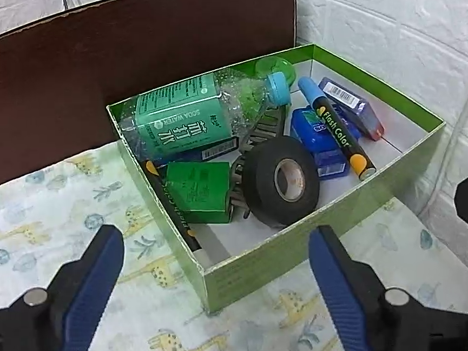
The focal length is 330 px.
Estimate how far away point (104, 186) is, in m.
0.32
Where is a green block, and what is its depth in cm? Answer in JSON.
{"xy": [198, 192], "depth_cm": 28.0}
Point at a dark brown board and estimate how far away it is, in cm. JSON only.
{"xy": [3, 95], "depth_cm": 25.4}
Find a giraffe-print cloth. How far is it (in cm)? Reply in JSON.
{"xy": [3, 279], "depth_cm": 23.1}
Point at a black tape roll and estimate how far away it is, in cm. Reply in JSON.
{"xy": [282, 179], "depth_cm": 26.0}
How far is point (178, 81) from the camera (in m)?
0.34
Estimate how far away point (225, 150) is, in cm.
33.8
